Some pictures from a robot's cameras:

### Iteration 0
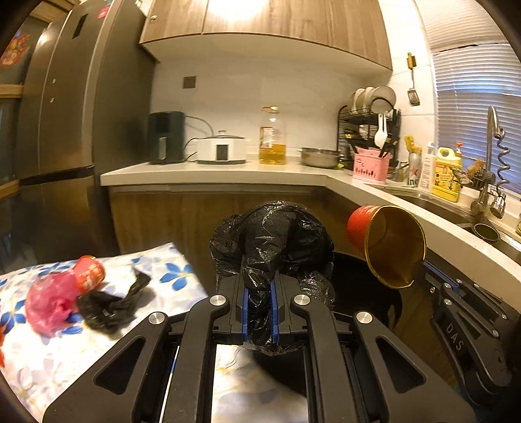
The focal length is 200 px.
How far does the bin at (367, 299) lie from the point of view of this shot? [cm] That's 29.7cm.
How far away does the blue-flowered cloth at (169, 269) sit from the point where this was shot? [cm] The depth is 40.4cm.

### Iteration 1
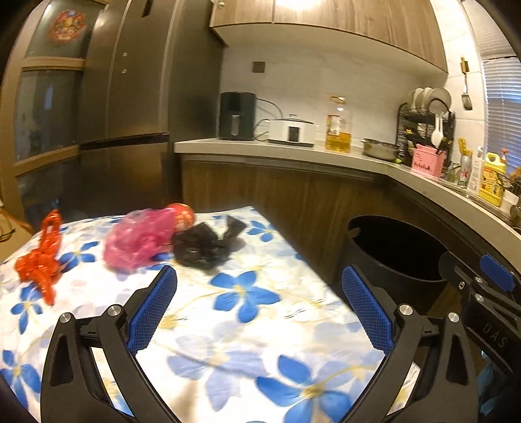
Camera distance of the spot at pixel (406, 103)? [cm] 98.3cm or so.

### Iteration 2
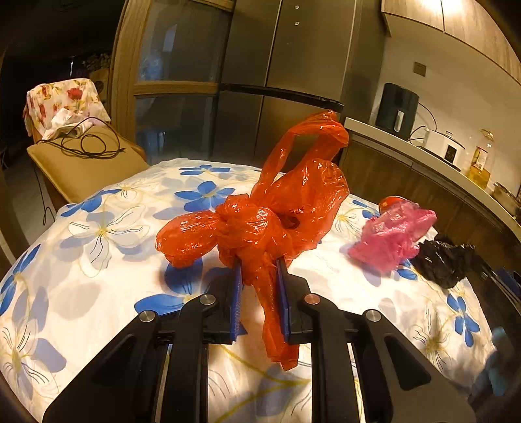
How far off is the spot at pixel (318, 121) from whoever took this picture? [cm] Looks like 11.7cm.
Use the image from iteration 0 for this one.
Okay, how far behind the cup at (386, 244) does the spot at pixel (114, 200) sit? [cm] Around 54.5cm deeper.
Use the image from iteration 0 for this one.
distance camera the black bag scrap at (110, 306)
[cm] Maybe 20.3cm.
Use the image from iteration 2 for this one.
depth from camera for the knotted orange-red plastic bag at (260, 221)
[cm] Around 11.5cm.
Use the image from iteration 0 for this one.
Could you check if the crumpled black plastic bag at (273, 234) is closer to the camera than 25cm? yes
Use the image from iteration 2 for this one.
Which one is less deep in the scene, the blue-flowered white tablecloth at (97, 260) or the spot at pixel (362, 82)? The closer one is the blue-flowered white tablecloth at (97, 260).
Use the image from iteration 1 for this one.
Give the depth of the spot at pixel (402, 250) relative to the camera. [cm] Its depth is about 36.0cm.
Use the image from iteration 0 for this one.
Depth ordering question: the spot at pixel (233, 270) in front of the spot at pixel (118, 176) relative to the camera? yes
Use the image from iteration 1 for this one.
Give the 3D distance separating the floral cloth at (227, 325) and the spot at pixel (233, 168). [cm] Around 74.9cm, point to point.
